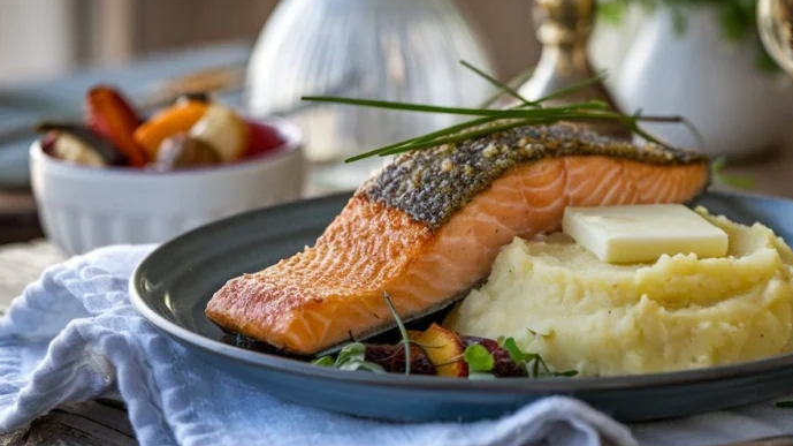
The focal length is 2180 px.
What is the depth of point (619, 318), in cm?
69.9
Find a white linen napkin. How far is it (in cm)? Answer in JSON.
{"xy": [272, 435], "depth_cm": 68.5}
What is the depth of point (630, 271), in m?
0.724
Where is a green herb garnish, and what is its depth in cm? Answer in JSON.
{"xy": [497, 119], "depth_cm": 79.0}
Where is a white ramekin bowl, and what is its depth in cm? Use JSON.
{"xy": [158, 195], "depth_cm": 93.6}
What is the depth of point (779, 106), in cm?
115.7
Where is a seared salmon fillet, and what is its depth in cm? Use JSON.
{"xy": [442, 232], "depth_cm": 74.4}
